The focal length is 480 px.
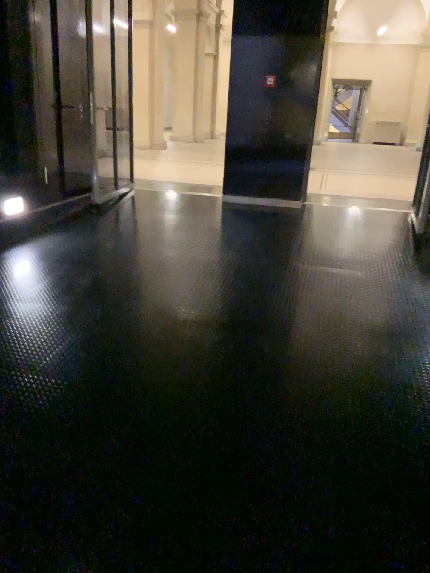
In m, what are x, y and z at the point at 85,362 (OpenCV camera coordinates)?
(-0.71, 0.45, 2.62)

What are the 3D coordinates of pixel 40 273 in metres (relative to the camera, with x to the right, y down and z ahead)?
(-1.40, -0.06, 3.84)

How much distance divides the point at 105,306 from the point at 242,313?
3.07ft

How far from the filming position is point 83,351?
273 cm

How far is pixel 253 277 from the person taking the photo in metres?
3.84

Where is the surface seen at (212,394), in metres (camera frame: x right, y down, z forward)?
(-0.01, 0.58, 2.42)

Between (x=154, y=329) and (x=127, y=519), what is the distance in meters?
1.43

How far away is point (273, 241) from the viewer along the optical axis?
470cm

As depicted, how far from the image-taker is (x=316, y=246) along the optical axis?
4.67 meters

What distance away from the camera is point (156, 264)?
160 inches

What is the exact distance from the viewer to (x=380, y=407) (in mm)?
2350

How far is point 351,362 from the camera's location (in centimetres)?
273

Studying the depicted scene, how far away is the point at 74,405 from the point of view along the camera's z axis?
229 cm

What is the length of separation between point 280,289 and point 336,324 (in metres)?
0.63

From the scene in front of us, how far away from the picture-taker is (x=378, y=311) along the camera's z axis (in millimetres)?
3387
